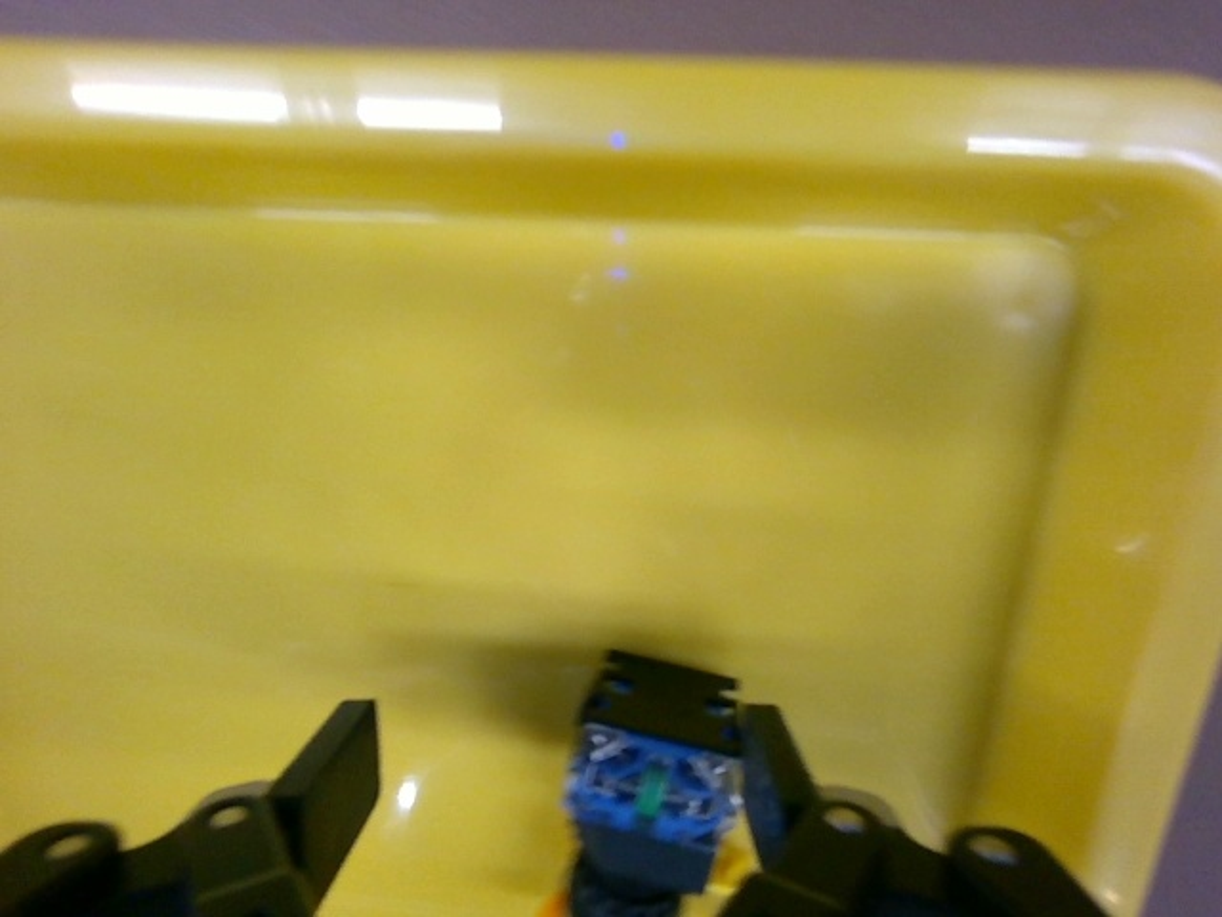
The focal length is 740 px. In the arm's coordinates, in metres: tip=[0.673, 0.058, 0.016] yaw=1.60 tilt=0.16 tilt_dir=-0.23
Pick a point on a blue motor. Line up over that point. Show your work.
Blue motor: pixel (648, 795)
Going straight down, the gripper lands at: (567, 730)
Gap right in the image ~ 0.018 m
Gap up in the image ~ -0.008 m
Image right, in the arm's axes = (cos(yaw), sin(yaw)) = (cos(1.60), sin(1.60)) = (-0.029, 1.000)
Image up, in the arm's axes = (-sin(yaw), cos(yaw)) = (-1.000, -0.029)
Move = gap right * image right + gap up * image up = 0.018 * (-0.029, 1.000) + (-0.008) * (-1.000, -0.029) = (0.007, 0.018) m
Target = tip + move = (0.673, 0.058) + (0.007, 0.018) = (0.680, 0.076) m
Distance to move = sqrt(0.007**2 + 0.018**2) = 0.019 m
Lined up already (within 0.02 m)? 0.019 < 0.02, so yes
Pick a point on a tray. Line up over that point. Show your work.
Tray: pixel (573, 384)
Going straight down, the gripper lands at: (567, 730)
Gap right in the image ~ 0.001 m
Gap up in the image ~ 0.074 m
Image right, in the arm's axes = (cos(yaw), sin(yaw)) = (cos(1.60), sin(1.60)) = (-0.029, 1.000)
Image up, in the arm's axes = (-sin(yaw), cos(yaw)) = (-1.000, -0.029)
Move = gap right * image right + gap up * image up = 0.001 * (-0.029, 1.000) + 0.074 * (-1.000, -0.029) = (-0.074, -0.001) m
Target = tip + move = (0.673, 0.058) + (-0.074, -0.001) = (0.599, 0.057) m
Distance to move = sqrt((-0.074)**2 + (-0.001)**2) = 0.074 m
Lined up already (within 0.02 m)? 0.074 >= 0.02, so no
